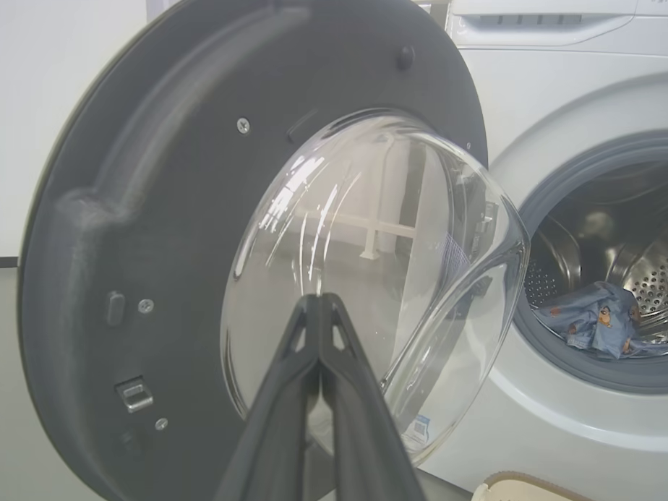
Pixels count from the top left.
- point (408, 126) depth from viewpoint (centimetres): 21
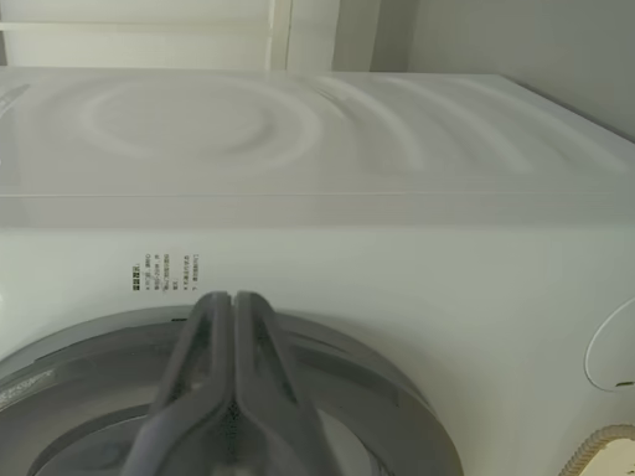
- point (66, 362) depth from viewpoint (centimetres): 38
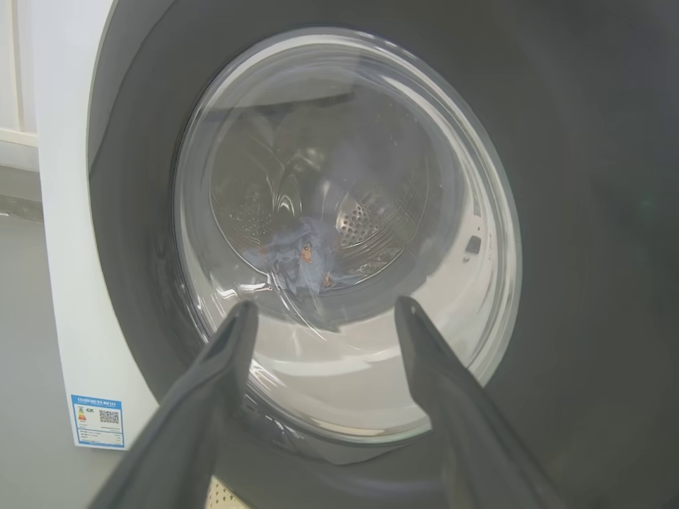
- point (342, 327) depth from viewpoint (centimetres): 46
